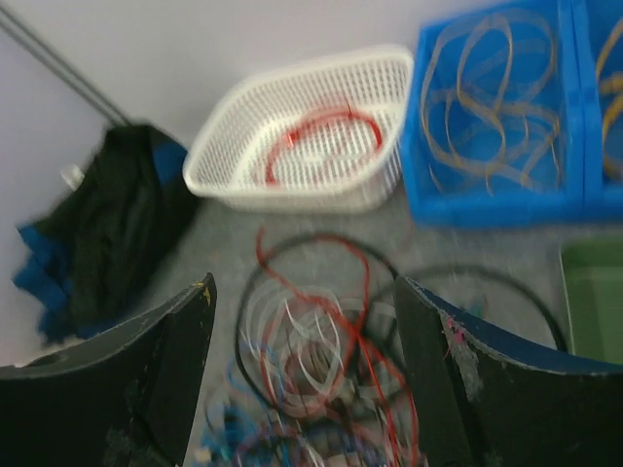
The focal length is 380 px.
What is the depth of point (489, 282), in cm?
38.0
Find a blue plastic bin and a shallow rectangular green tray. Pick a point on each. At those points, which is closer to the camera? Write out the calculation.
Blue plastic bin: pixel (513, 204), depth ~ 36.2 cm
Shallow rectangular green tray: pixel (591, 263), depth ~ 32.7 cm
Depths: 32.7 < 36.2
Closer: shallow rectangular green tray
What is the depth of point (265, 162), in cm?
65.9
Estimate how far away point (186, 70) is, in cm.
67.5
